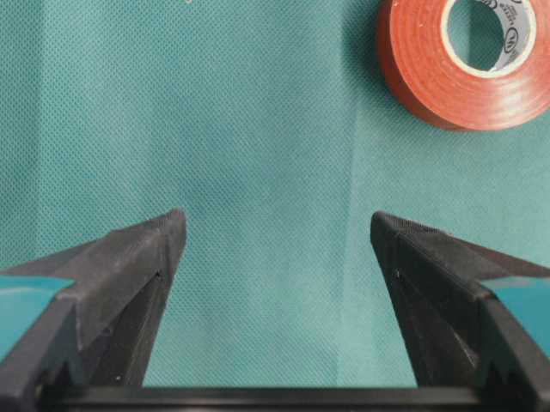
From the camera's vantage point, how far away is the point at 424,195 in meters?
0.217

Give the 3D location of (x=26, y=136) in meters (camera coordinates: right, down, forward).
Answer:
(-0.087, -0.024, 0.198)

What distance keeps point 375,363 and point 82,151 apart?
0.459 feet

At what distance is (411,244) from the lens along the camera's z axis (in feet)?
0.432

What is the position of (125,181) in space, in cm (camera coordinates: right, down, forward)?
(-5.2, -0.8, 20.3)

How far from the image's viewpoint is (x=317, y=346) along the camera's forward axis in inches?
8.48

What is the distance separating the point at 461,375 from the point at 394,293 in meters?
0.031

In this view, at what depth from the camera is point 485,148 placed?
218 millimetres

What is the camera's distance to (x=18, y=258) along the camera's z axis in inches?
7.86

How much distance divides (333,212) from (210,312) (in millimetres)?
61

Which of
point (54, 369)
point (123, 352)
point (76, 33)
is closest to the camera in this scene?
point (54, 369)

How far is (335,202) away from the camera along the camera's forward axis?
0.213m

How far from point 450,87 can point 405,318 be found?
97 mm

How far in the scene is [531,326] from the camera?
0.089 meters

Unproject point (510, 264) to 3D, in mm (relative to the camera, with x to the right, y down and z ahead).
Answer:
(50, 13, 112)

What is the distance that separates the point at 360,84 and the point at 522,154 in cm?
7.3

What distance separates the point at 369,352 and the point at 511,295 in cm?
13.1

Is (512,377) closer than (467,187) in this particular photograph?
Yes

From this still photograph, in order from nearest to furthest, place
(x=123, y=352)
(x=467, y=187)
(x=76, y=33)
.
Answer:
(x=123, y=352)
(x=76, y=33)
(x=467, y=187)

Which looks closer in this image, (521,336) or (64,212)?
(521,336)

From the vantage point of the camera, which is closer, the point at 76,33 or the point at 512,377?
the point at 512,377

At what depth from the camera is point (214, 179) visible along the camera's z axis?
20.7 centimetres

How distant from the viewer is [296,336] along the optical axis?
0.703 ft
